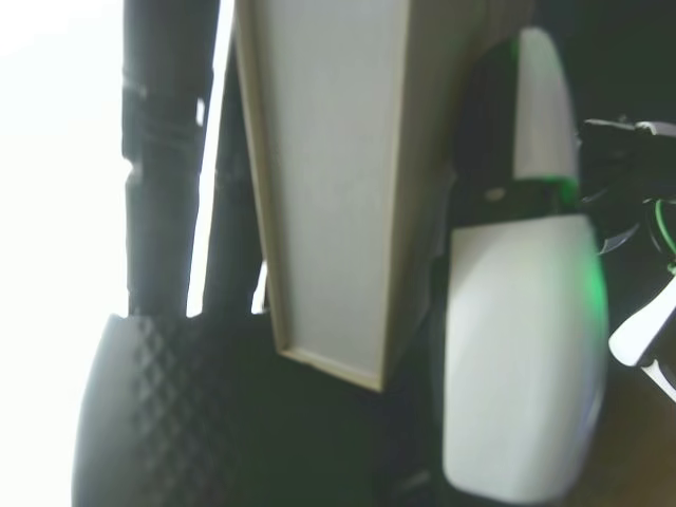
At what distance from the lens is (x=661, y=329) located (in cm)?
45.4

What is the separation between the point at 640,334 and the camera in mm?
472
